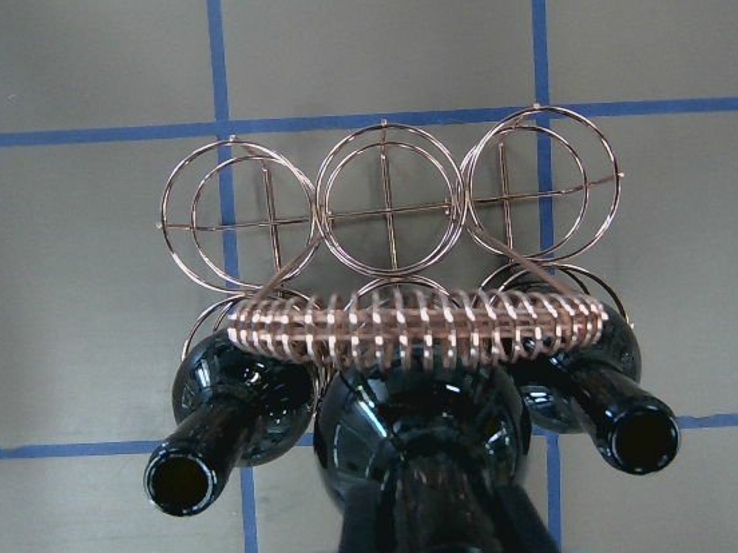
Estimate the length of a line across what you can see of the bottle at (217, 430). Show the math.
True size ~ 5.5 cm
Opposite edges: (174, 413), (278, 456)
Apparent size = sqrt((278 - 174)**2 + (456 - 413)**2) = 113 px
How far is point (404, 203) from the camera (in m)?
0.462
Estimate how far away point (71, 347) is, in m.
0.473
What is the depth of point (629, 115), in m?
0.458
